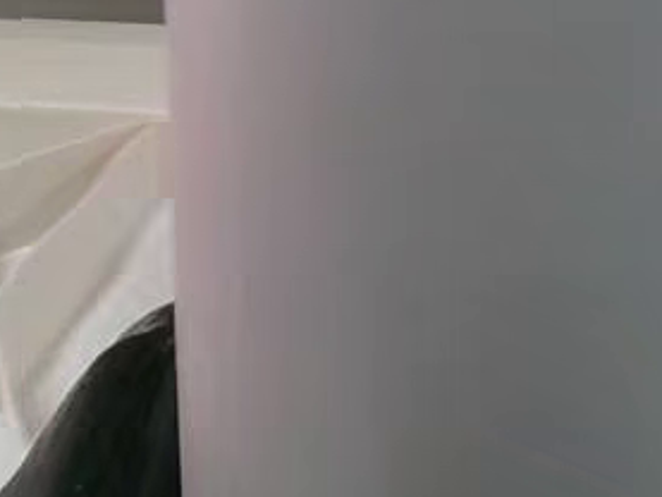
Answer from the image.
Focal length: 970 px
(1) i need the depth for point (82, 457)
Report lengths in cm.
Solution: 6.4 cm
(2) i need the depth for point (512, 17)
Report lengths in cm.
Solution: 4.9 cm
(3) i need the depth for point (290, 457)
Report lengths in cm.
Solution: 5.3 cm
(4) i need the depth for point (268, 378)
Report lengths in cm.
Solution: 5.3 cm
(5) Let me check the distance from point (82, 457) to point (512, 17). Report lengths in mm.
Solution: 39 mm
